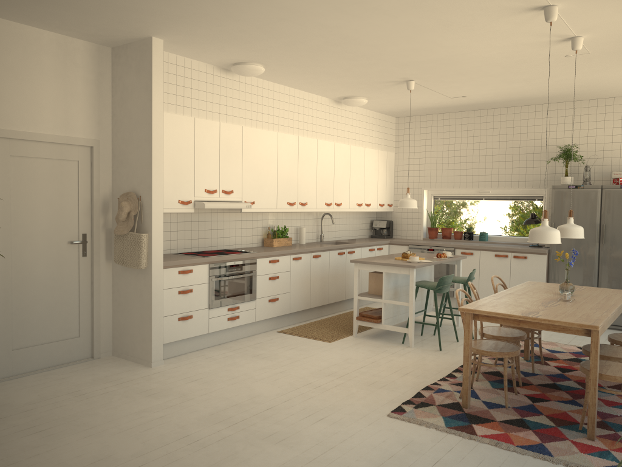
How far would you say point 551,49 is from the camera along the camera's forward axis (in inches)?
191

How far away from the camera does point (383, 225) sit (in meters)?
8.73

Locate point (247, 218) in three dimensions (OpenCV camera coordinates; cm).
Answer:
(-77, -13, 657)

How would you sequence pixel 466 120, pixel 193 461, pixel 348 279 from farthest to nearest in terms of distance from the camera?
pixel 466 120 > pixel 348 279 > pixel 193 461

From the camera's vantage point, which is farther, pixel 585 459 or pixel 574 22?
pixel 574 22

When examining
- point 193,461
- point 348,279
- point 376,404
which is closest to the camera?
point 193,461

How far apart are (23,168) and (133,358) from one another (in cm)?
191

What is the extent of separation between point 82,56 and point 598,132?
6.21 metres

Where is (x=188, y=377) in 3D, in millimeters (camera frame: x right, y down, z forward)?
(-1030, 1247, 4532)

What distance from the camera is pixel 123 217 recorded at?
4.80m

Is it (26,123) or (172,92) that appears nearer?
(26,123)

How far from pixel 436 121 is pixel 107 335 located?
573 centimetres

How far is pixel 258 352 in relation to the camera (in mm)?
5318

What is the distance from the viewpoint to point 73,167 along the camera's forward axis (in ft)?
15.8

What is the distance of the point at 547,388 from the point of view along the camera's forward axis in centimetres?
439

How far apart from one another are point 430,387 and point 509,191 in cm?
446

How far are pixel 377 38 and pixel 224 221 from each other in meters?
2.75

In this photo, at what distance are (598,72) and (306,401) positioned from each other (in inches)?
178

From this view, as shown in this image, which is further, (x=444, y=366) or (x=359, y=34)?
(x=444, y=366)

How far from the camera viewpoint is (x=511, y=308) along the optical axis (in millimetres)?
3820

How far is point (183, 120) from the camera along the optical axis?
5.31 metres

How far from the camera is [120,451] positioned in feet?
10.4

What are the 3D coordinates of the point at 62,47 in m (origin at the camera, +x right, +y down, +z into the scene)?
(-2.14, -1.57, 4.65)
